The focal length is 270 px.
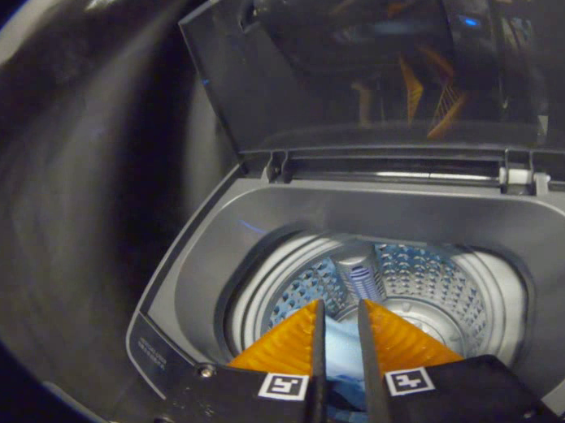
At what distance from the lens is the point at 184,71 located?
1.092ft

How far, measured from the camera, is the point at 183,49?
31.6 centimetres

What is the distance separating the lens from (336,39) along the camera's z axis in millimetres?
213

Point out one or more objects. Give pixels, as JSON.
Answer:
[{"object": "round drum", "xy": [449, 284]}, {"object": "dark cloth wall", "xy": [76, 139]}, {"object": "grey top-loading washer", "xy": [385, 219]}]

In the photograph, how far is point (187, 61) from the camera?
1.075 ft

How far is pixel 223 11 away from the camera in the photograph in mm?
245
